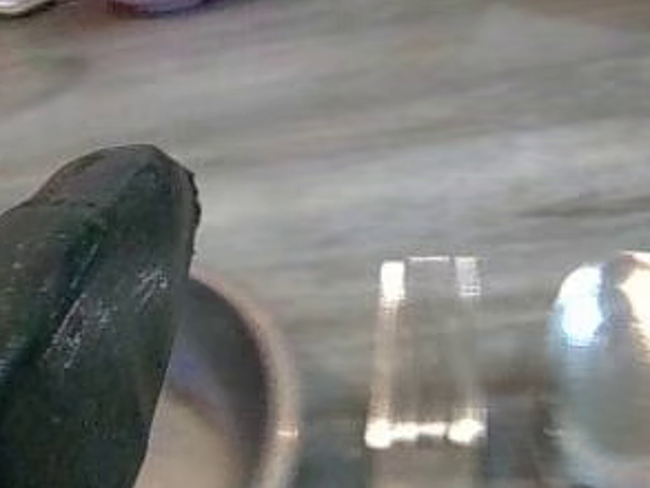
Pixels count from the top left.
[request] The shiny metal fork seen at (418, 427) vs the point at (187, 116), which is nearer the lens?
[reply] shiny metal fork seen at (418, 427)
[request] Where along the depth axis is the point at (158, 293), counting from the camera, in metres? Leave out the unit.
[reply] 0.090
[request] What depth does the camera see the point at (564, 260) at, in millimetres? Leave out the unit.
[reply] 251
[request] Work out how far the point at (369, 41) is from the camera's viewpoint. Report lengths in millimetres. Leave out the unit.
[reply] 442
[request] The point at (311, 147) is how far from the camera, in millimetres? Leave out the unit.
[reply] 351
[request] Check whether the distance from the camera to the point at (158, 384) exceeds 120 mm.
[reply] No
